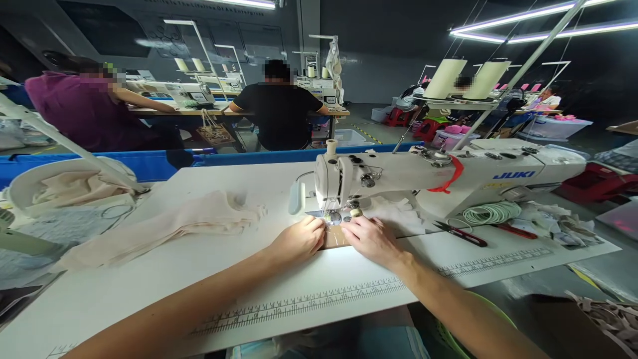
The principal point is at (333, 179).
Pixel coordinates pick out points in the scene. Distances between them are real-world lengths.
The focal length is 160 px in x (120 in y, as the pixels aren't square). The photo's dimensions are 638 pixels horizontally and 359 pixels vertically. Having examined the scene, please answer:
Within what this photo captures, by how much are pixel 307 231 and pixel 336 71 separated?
6.288 ft

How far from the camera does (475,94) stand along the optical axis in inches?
17.15

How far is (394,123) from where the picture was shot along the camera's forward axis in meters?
3.826

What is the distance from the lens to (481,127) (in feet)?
8.633

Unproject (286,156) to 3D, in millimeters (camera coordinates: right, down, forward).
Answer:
(-206, -136, 689)

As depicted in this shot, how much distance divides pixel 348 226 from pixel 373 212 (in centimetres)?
10.4

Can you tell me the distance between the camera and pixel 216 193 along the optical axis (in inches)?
15.31

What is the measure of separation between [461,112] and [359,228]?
11.727ft

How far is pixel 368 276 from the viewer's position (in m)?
0.276

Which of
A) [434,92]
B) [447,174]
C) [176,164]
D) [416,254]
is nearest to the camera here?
[447,174]

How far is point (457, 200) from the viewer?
36.3cm

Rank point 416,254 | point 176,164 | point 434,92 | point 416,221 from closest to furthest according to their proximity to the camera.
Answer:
point 416,254, point 416,221, point 434,92, point 176,164

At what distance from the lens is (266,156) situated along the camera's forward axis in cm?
67.1

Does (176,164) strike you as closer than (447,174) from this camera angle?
No

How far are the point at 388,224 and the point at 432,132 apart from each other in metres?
3.105

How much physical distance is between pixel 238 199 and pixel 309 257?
27.4 cm

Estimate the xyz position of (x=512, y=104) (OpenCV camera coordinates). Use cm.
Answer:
(199.1, -111.0, 174.2)

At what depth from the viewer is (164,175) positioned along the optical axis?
0.805m

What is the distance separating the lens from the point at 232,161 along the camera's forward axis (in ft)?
2.136

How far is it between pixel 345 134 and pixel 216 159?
199.2 cm

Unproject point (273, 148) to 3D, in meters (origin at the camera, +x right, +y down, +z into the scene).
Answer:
(-0.474, -0.326, 1.227)

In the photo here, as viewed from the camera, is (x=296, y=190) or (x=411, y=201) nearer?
(x=296, y=190)
